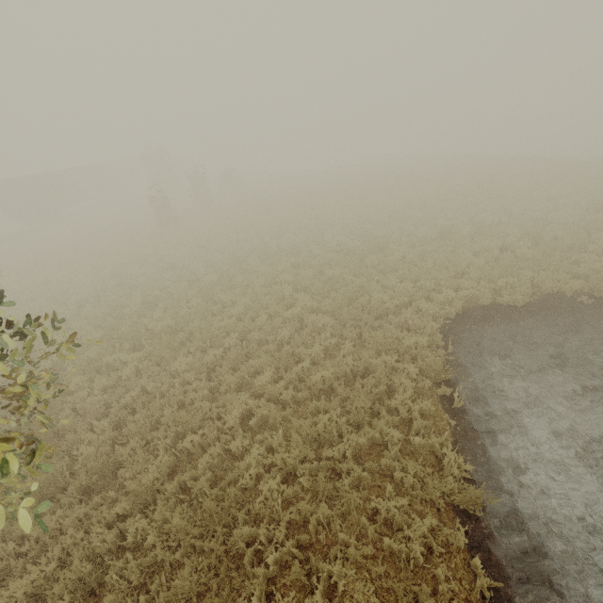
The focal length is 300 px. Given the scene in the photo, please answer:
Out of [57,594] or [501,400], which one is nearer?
[57,594]

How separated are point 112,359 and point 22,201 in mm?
32638

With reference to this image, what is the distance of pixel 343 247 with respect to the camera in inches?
579

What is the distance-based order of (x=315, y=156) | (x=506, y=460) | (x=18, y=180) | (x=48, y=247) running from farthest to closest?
(x=315, y=156), (x=18, y=180), (x=48, y=247), (x=506, y=460)

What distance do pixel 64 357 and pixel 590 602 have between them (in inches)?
293

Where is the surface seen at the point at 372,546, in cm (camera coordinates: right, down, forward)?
(111, 383, 470)

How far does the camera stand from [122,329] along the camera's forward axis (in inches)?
417

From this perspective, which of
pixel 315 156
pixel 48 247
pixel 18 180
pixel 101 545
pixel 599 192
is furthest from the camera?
pixel 315 156

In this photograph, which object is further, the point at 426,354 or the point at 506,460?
the point at 426,354

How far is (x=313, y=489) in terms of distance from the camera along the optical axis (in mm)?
5441

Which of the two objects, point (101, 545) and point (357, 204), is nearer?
point (101, 545)

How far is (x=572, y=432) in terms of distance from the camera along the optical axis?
233 inches

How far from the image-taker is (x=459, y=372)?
754 cm

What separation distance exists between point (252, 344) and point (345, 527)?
5.16 m

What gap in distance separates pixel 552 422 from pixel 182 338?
10.0m

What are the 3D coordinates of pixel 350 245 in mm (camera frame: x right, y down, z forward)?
(2423, -2799, 15055)

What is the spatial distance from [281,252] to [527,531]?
1384 centimetres

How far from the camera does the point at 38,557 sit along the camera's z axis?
16.7 feet

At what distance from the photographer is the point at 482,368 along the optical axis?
7570 mm

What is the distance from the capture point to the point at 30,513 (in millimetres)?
5551
